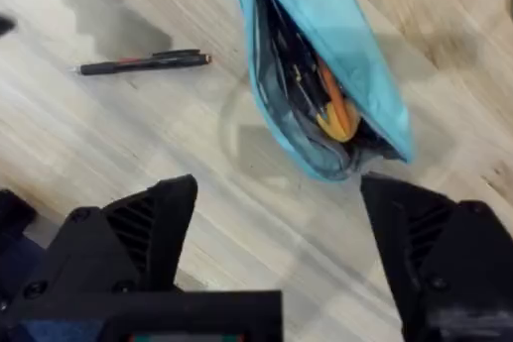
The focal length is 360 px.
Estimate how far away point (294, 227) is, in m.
0.41
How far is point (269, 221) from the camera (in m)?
0.41
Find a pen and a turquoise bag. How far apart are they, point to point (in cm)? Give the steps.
Pen: at (183, 58), depth ≈ 35.1 cm
Turquoise bag: at (321, 6), depth ≈ 26.6 cm
Difference across the image ≈ 12.4 cm
Depth difference = 35.1 - 26.6 = 8.5 cm
Straight-line distance = sqrt(difference across the image^2 + depth difference^2) = sqrt(12.4^2 + 8.5^2) = 15.0 cm
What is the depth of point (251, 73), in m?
0.26
